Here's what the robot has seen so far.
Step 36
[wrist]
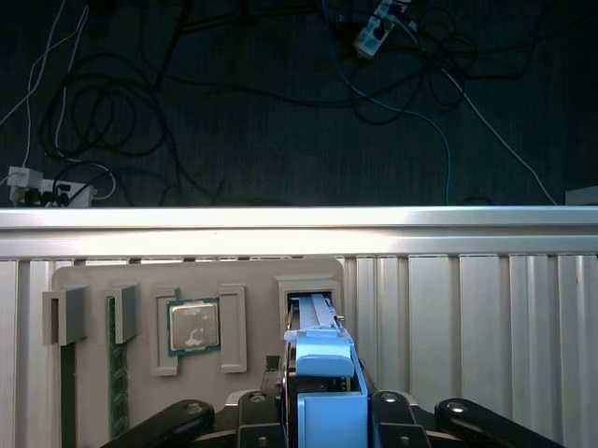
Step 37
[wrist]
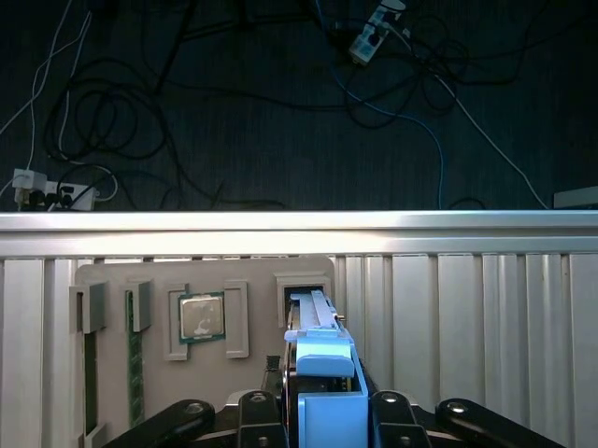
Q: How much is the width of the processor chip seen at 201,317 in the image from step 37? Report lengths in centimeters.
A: 3.5 cm
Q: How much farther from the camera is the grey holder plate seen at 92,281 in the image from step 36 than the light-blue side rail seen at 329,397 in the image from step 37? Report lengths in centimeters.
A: 15.0 cm
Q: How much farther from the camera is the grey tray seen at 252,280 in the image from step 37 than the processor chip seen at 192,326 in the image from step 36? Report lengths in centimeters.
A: 4.3 cm
